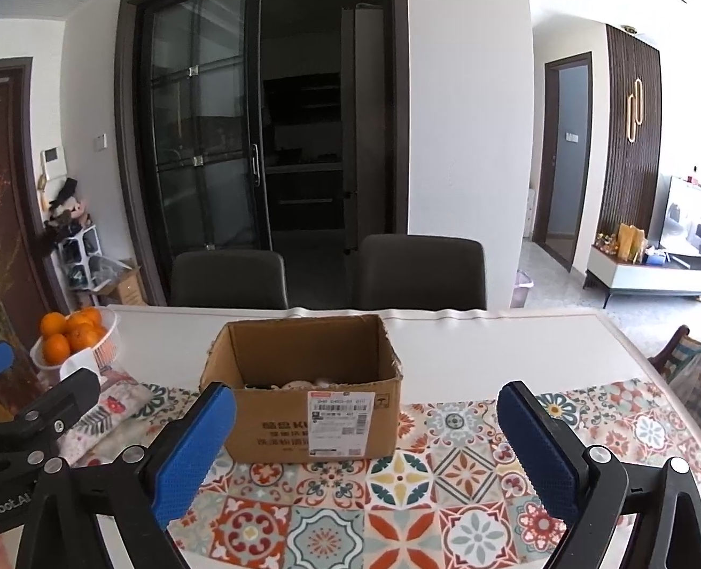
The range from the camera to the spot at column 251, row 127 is 4.8 feet.
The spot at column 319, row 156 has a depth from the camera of 11.2 feet.
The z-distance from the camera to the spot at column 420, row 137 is 4.4 feet.
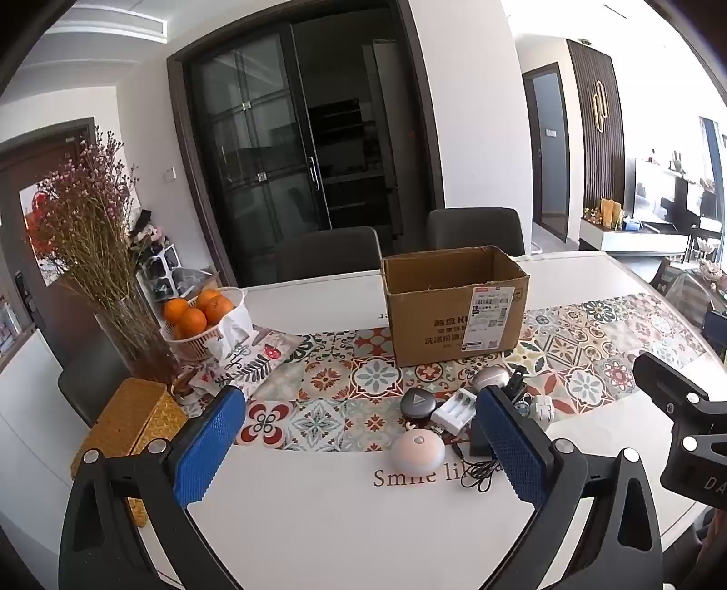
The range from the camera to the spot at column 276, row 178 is 5.2 feet.
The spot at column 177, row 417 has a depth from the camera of 1.3 feet.
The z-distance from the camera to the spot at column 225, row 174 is 5.1 feet.
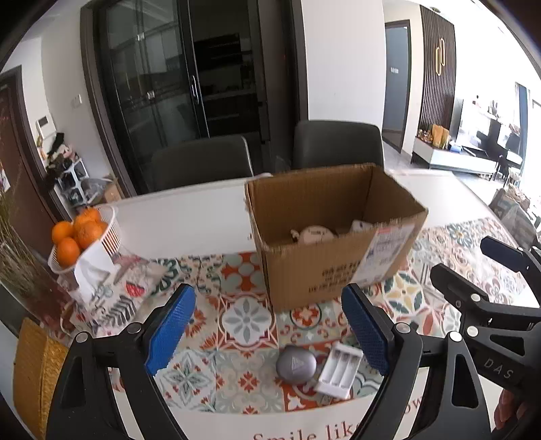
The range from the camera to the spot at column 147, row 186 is 5.3 feet.
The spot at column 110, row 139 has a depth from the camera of 3.9 feet.
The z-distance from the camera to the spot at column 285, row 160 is 5.6 feet.
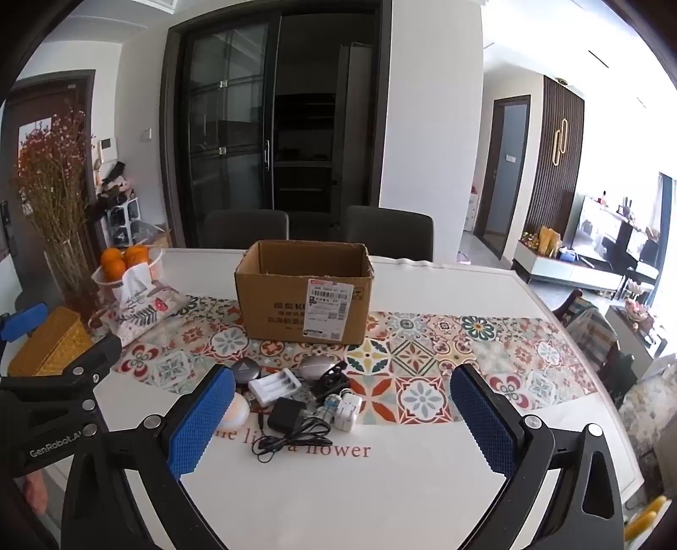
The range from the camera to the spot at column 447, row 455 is 1.0 feet.
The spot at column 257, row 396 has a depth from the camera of 1.2 feet.
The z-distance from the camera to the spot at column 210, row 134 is 4.7 feet.
